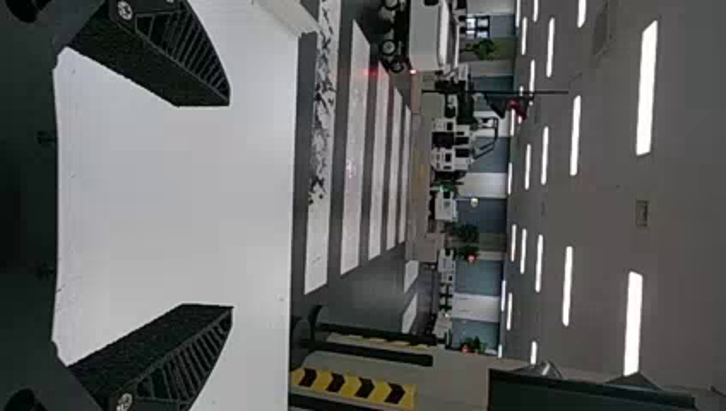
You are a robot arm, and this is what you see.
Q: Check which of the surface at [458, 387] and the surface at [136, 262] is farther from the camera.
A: the surface at [458, 387]
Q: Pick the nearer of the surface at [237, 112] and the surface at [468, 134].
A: the surface at [237, 112]
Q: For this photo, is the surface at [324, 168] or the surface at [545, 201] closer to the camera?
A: the surface at [324, 168]
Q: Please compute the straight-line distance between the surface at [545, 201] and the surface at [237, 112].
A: roughly 8.41 m
